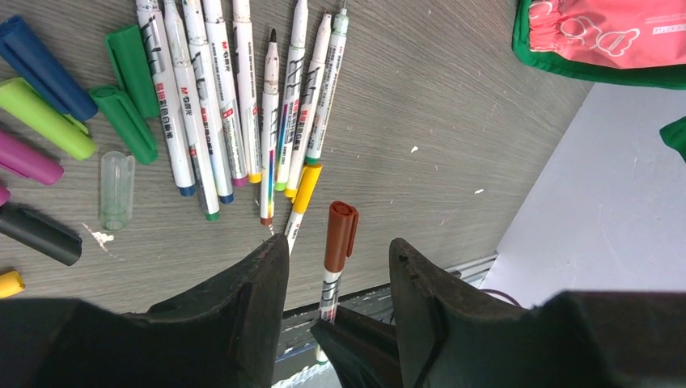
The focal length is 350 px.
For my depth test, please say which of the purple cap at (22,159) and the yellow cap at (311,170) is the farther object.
The yellow cap.
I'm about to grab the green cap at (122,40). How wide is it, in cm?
1.5cm.
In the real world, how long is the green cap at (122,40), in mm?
39mm.
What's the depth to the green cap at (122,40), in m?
0.150m.
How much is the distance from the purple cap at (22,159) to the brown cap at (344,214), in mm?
139mm.
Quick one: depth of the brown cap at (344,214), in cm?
16.1cm.
